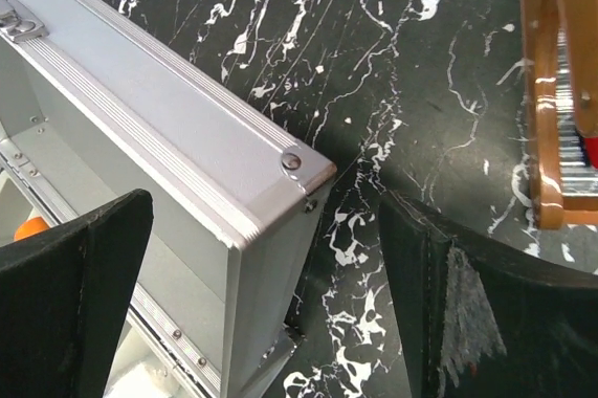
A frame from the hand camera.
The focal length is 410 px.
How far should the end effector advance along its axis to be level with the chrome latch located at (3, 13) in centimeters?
around 6.1 cm
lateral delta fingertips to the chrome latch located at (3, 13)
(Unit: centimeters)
left 10.0 cm
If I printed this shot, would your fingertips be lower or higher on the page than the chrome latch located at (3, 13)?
lower
